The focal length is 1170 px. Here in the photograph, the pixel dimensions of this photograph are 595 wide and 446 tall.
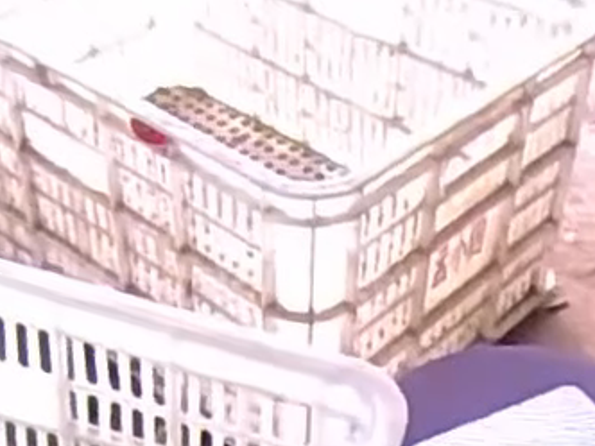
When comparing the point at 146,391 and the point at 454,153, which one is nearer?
the point at 146,391

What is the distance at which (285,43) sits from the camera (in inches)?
49.54

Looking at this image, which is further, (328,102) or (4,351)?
(328,102)

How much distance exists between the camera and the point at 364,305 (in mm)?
897

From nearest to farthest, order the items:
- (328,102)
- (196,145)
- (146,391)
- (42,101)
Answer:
(146,391), (196,145), (42,101), (328,102)

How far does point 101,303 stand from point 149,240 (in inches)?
9.58

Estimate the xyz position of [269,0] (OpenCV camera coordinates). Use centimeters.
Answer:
(-2.9, -23.5, 124.3)

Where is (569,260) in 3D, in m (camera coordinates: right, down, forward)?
(0.288, 0.040, 1.236)

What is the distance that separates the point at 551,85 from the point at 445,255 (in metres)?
0.168

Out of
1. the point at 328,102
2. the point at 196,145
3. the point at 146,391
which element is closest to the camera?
the point at 146,391

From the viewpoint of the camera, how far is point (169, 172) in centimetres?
88.9

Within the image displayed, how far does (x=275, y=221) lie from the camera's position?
0.835m

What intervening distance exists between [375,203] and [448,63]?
13.32 inches

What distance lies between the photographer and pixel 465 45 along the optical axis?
3.632 feet

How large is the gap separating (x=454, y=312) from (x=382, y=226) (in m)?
0.198

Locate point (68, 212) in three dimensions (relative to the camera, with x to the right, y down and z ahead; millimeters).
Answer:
(-205, -10, 1052)

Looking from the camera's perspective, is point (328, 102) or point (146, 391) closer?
point (146, 391)

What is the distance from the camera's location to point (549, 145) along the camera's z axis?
1041 mm

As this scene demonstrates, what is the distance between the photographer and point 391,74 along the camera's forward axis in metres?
1.197

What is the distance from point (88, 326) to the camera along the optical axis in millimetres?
733

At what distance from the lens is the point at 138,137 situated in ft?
2.920

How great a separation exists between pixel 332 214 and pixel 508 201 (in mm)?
256

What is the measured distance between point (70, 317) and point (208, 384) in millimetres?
97
